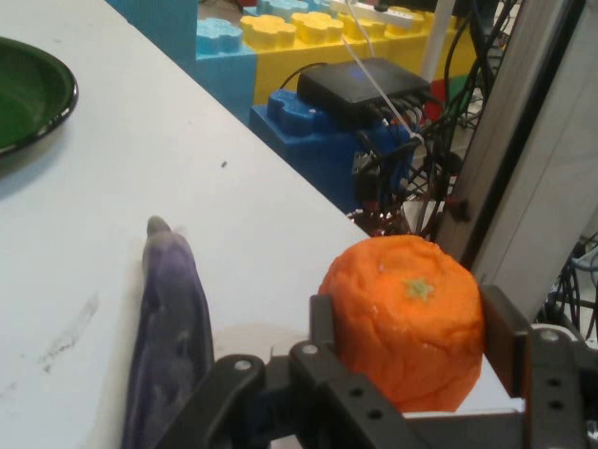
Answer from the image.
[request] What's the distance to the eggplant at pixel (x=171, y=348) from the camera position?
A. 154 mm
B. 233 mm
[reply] B. 233 mm
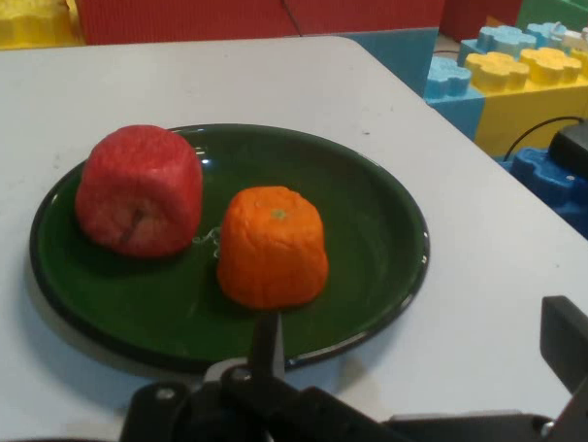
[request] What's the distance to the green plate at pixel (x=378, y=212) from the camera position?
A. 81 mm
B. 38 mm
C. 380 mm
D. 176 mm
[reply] C. 380 mm
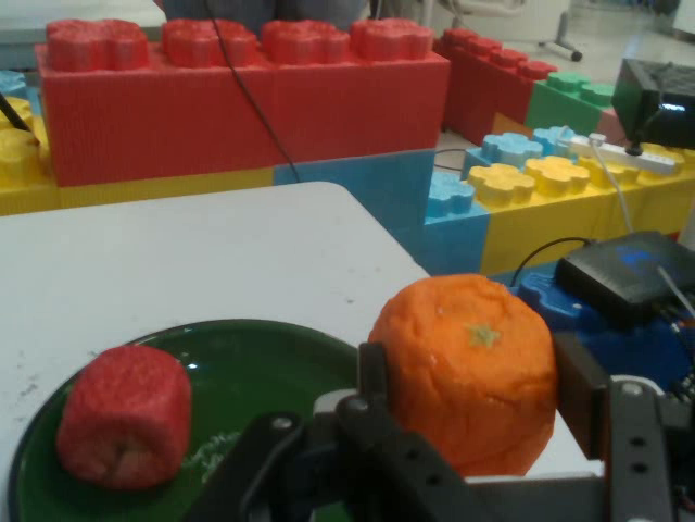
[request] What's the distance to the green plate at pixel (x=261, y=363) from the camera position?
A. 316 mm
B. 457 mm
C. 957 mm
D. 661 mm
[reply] B. 457 mm
